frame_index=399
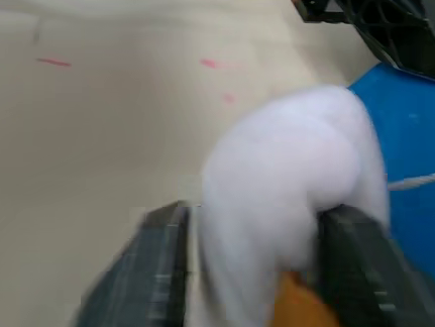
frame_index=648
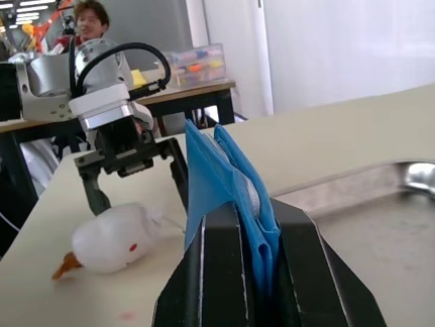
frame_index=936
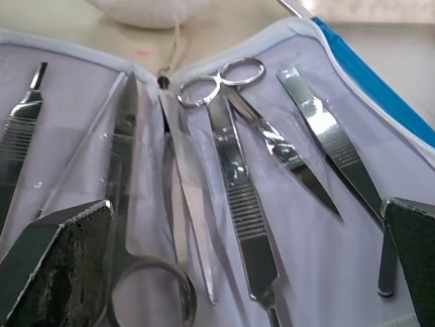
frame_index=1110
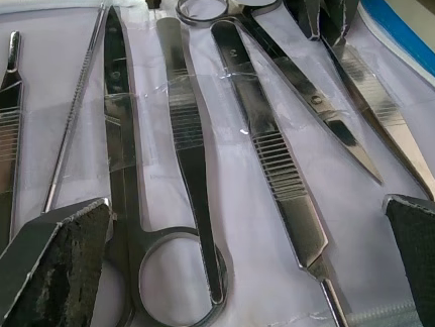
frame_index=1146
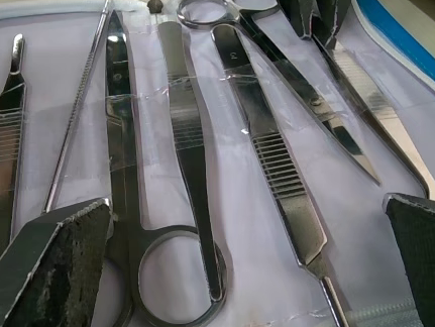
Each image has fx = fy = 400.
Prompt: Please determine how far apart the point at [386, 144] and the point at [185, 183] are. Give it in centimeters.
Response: Approximately 6.0 centimetres.

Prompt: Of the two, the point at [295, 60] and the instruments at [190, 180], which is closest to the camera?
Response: The instruments at [190, 180].

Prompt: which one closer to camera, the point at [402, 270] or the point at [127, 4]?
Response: The point at [402, 270].

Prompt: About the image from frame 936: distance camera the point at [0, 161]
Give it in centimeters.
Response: Approximately 14.0 centimetres.

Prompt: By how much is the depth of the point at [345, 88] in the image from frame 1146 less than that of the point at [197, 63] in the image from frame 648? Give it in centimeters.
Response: 109.8 centimetres.

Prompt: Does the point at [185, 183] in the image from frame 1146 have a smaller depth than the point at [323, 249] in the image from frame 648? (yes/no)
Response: No.

